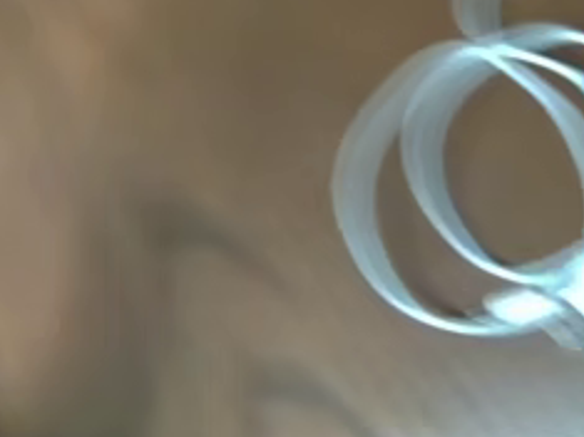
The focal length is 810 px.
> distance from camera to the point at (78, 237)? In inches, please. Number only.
16.3
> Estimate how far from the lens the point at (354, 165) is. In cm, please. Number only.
31.9
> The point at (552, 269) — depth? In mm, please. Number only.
261
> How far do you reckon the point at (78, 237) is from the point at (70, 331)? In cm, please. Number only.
4.7
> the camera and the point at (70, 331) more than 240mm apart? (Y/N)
Y
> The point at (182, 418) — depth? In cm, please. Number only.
35.1
